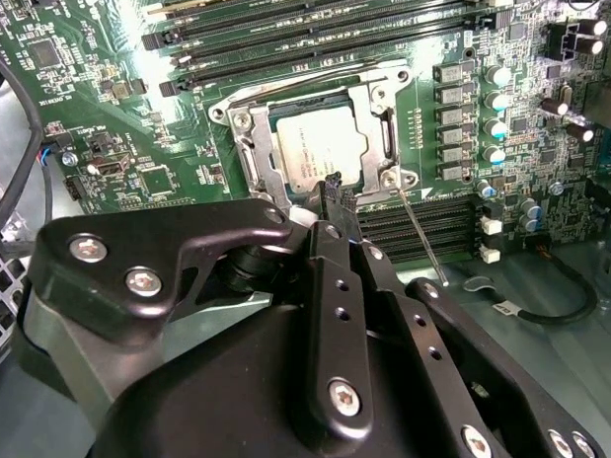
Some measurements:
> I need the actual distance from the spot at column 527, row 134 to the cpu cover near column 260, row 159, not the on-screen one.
About 0.142m, straight-line.
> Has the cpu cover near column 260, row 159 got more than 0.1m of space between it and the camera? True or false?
true
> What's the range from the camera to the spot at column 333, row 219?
Its depth is about 0.139m.
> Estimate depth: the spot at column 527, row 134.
Maybe 0.207m.
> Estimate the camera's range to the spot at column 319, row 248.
It's roughly 0.112m from the lens.
